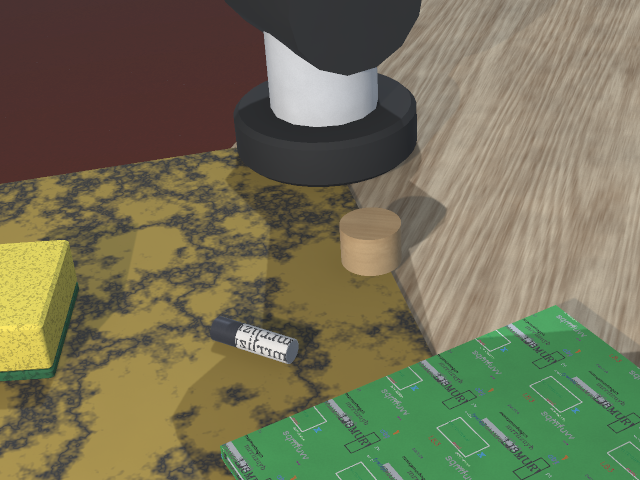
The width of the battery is 13 millimetres.
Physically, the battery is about 52 millimetres in length.
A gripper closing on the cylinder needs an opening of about 37 millimetres.
